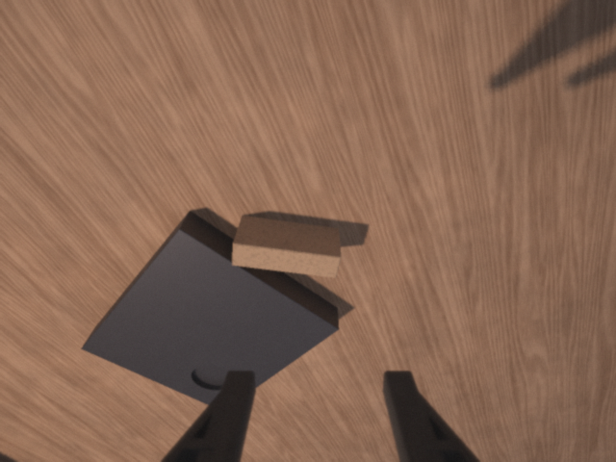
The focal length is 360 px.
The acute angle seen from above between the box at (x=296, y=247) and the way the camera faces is 83 deg.
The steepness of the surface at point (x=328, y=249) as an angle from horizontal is 90 deg.
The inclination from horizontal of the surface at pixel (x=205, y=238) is 89 deg.
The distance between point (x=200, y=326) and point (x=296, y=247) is 6in.
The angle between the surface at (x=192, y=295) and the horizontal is 0 deg.
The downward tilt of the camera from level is 56 deg.
